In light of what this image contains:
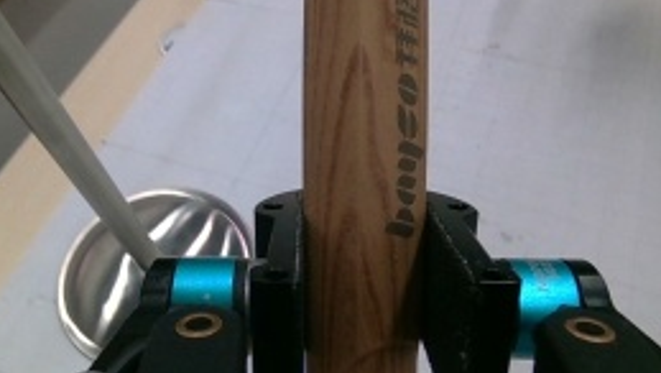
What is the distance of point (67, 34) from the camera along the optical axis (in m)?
1.52

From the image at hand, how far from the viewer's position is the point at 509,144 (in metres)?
0.46

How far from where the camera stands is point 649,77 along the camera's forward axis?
493 mm

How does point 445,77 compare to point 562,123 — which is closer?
point 562,123

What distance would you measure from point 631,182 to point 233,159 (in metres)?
0.31

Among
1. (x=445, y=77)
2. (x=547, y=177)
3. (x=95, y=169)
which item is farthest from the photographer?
(x=445, y=77)

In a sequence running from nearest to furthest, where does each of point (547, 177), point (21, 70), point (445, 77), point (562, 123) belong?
point (21, 70), point (547, 177), point (562, 123), point (445, 77)

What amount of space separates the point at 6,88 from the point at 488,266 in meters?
0.23

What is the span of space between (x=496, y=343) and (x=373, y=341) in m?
0.02

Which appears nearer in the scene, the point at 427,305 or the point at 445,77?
the point at 427,305

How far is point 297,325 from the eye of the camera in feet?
0.25

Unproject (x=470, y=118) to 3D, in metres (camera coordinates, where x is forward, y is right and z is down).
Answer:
(0.474, 0.117, -0.056)

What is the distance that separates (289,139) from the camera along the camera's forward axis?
0.47 meters

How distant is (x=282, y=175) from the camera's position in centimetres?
44.8

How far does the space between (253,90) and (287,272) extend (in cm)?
44.1

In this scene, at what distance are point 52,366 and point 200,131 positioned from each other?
0.22 m

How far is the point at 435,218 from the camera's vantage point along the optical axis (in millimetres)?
90

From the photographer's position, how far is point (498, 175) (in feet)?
1.45

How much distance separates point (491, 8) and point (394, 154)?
513 mm

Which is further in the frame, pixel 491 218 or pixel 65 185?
pixel 65 185

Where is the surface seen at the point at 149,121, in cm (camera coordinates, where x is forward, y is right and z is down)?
(48.6, -16.0, -5.7)

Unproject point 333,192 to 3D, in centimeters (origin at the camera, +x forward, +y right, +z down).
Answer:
(8.8, 0.0, 0.1)

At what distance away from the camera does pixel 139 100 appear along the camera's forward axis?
50.0 cm
